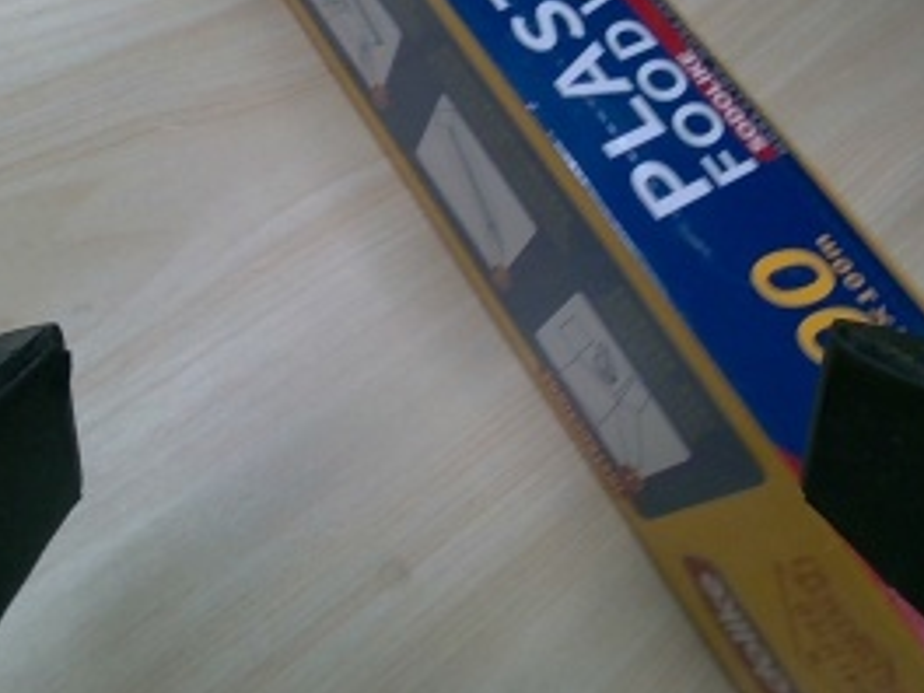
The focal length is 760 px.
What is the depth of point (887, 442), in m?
0.078
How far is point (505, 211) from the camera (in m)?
0.160
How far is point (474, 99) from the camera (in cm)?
15.2
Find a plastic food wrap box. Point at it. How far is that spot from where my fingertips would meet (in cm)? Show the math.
Where the fingertips would meet: pixel (429, 351), depth ~ 11.4 cm
Plastic food wrap box: pixel (666, 257), depth ~ 13.2 cm
Ahead = object depth - fingertip depth = 13.2 - 11.4 = 1.8 cm
Right of the fingertips ~ 4.3 cm
Down from the fingertips ~ -1.5 cm
Total distance = sqrt(ahead**2 + right**2 + down**2) = sqrt(1.8**2 + 4.3**2 + (-1.5)**2) = 4.9 cm
